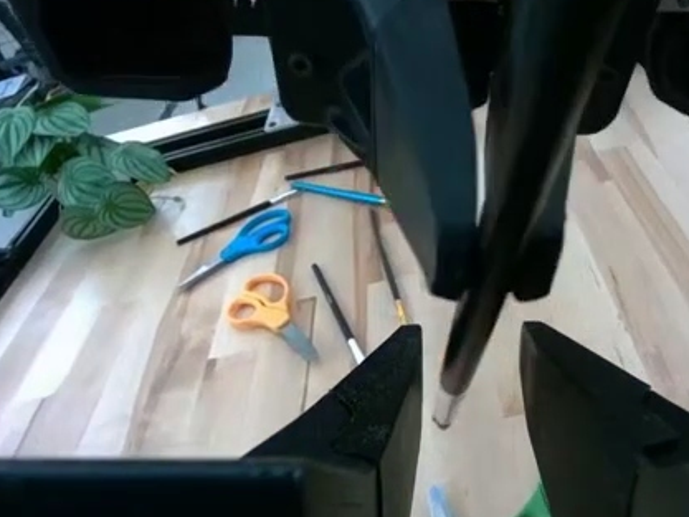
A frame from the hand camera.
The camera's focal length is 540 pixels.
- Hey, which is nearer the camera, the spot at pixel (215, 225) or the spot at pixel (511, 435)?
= spot at pixel (511, 435)
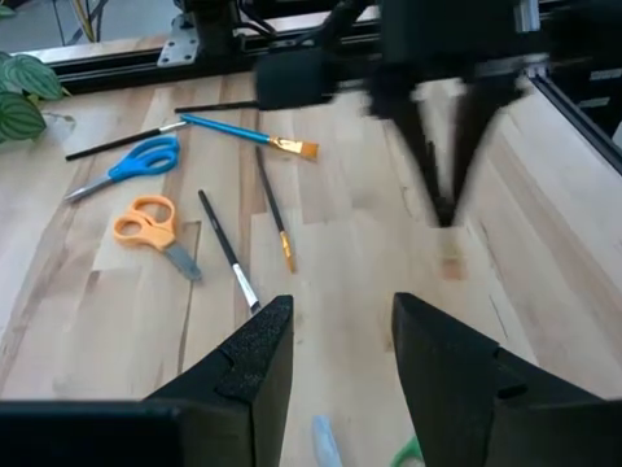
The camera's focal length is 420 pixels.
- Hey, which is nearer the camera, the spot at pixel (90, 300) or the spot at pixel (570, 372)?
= spot at pixel (570, 372)
